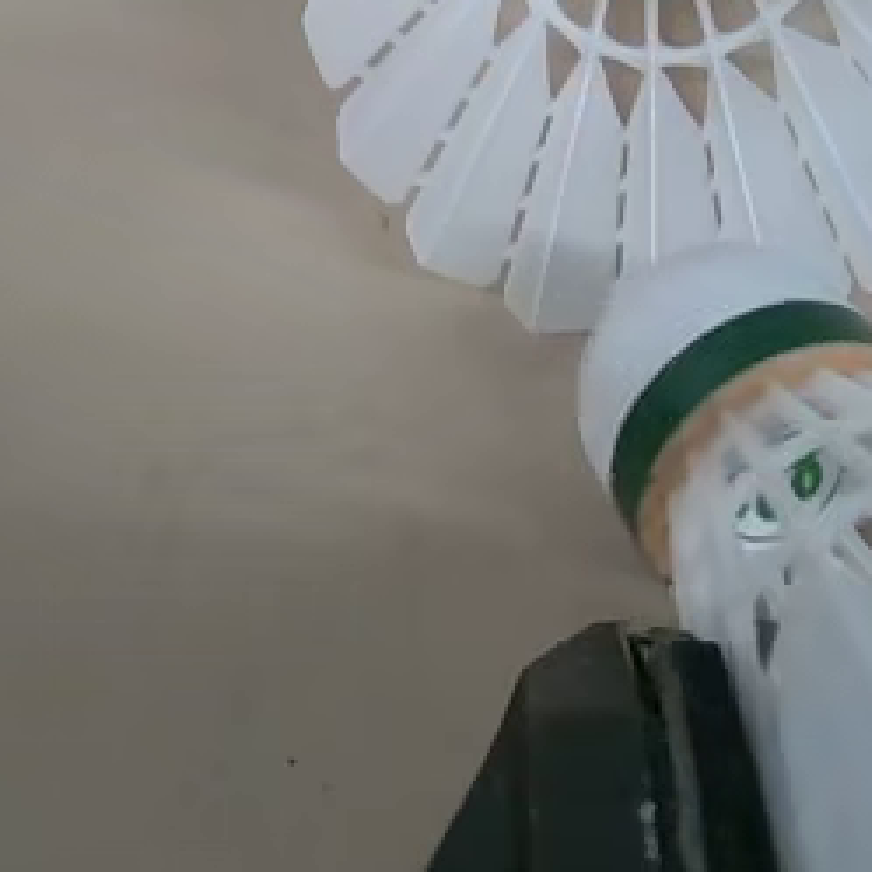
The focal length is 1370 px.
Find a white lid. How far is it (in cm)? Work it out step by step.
Pixel: (695, 292)
Edge pixels: (578, 406), (786, 252)
Size in pixels = √((786 - 578)² + (406 - 252)²) = 259 px
Actual size ≈ 2.4 cm
Distance = focal length × actual size / size in pixels = 1370 × 2.4 / 259 = 12.7 cm
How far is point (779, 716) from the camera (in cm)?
7.6
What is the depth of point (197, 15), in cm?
14.5
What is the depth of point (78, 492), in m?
0.11
